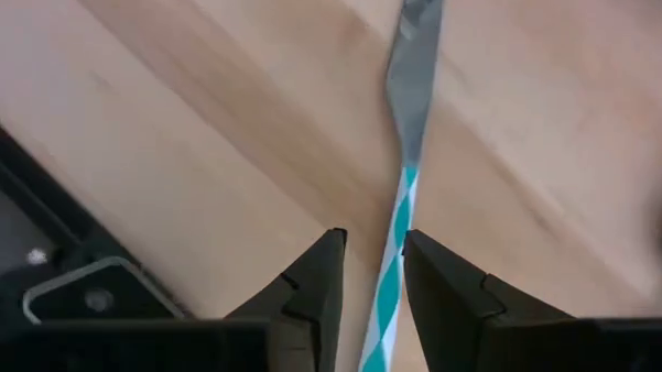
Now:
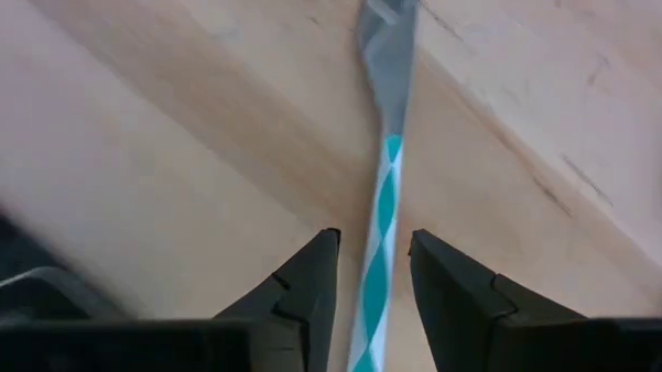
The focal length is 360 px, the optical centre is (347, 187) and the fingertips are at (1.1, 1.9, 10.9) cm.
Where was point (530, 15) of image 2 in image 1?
[531, 69]
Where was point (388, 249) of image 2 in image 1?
[400, 259]
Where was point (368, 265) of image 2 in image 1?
[383, 274]
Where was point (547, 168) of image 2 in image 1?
[539, 200]
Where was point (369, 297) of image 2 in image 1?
[382, 301]
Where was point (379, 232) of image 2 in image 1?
[395, 246]
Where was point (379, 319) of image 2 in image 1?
[390, 320]
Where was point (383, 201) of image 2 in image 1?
[400, 219]
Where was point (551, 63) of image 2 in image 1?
[547, 109]
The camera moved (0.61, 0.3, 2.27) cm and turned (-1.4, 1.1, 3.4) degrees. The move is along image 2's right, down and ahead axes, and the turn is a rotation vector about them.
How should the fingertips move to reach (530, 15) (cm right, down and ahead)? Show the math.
Same point in image 1: (531, 69)
Lens distortion: small
With the camera's turn undone = (531, 69) rotated by (1.4, -1.1, -3.4) degrees = (516, 50)
Shift in y = 50 − 15 = 35 px
Pixels from centre = 50 − 187 = -137 px
Depth = (focal length × move down − pixels from centre × move ahead) / shift = (360 × 0.3 − (-137) × 2.27) / 35 = (108 − (-310.99)) / 35 = 418.99 / 35 = 12.0 cm
Right of the camera = (x − centre x) × depth / focal length = (530 − 347) × 12.0 / 360 = 6.1 cm
Down from the camera = (y − centre y) × depth / focal length = (15 − 187) × 12.0 / 360 = -5.7 cm
Offset = (right, down, depth) − fingertips = (6.1, -5.7, 12.0) − (1.1, 1.9, 10.9) = (5.0, -7.6, 1.1) cm
If I closed now, would that point be between the fingertips? no
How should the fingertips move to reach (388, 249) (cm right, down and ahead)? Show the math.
Same point in image 1: (400, 259)
Lens distortion: small
With the camera's turn undone = (400, 259) rotated by (1.4, -1.1, -3.4) degrees = (397, 247)
Shift in x = 397 − 388 = 9 px, too small to triangulate
Estimated depth ≈ 11.7 cm
Right of the camera = (x − centre x) × depth / focal length = (388 − 347) × 11.7 / 360 = 1.3 cm
Down from the camera = (y − centre y) × depth / focal length = (249 − 187) × 11.7 / 360 = 2.0 cm
Offset = (right, down, depth) − fingertips = (1.3, 2.0, 11.7) − (1.1, 1.9, 10.9) = (0.2, 0.1, 0.8) cm
If I closed now, would that point be between the fingertips? maybe
